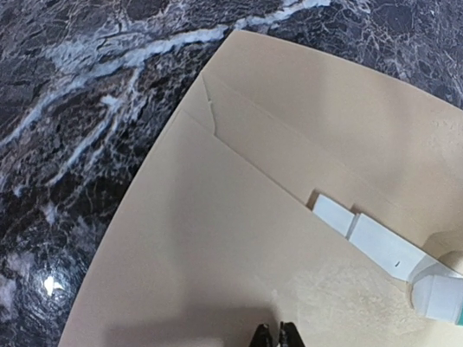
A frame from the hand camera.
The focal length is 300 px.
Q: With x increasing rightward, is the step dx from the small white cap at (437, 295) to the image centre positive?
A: no
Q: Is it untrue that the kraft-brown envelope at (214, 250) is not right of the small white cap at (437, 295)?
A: no
